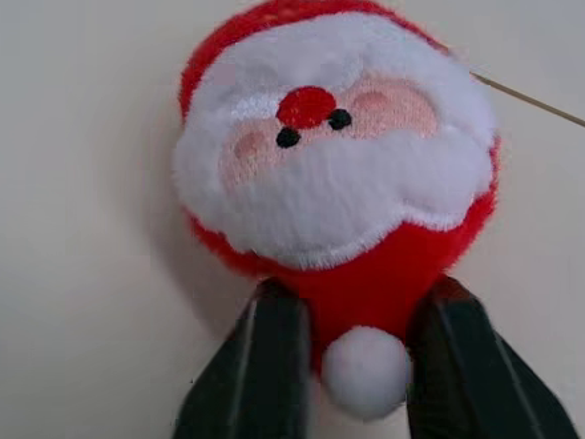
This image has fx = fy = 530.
Query: Along the viewing direction, how far away is the surface at (x=246, y=216)?
[A] 85 millimeters
[B] 44 millimeters
[C] 165 millimeters
Result: [A]
Query: What is the depth value of the Santa plush toy located at (x=334, y=169)?
[A] 79 millimeters
[B] 169 millimeters
[C] 37 millimeters
Result: [A]
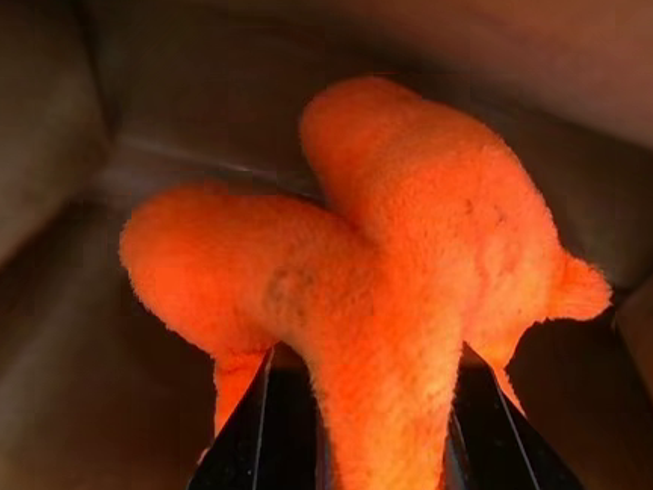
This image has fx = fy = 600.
Query: Along the viewing direction, how far away is the surface at (x=390, y=189)?
[A] 80 millimeters
[B] 134 millimeters
Result: [A]
Query: What is the depth value of the surface at (x=398, y=105)?
[A] 141 millimeters
[B] 71 millimeters
[C] 100 millimeters
Result: [C]
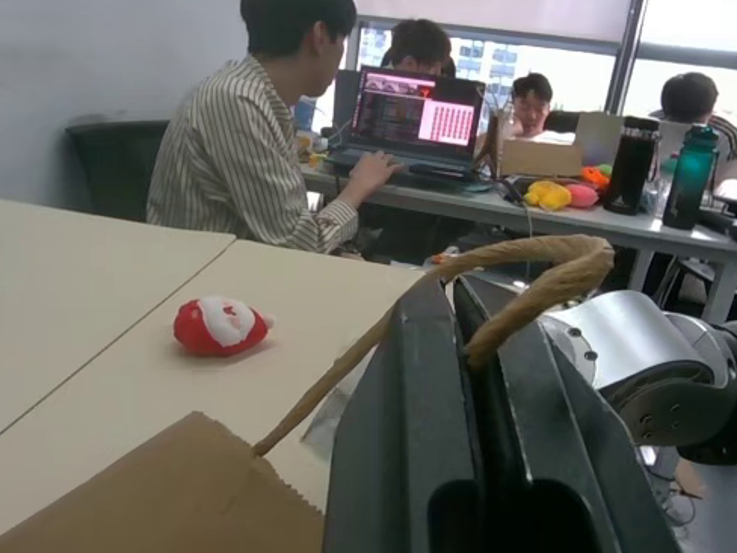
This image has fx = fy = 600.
Query: Along the viewing direction, how far away is the surface at (x=662, y=378)?
[A] 243 millimeters
[B] 111 millimeters
[C] 535 millimeters
Result: [A]
Query: What is the depth value of the surface at (x=308, y=224)?
[A] 1002 millimeters
[B] 1921 millimeters
Result: [A]
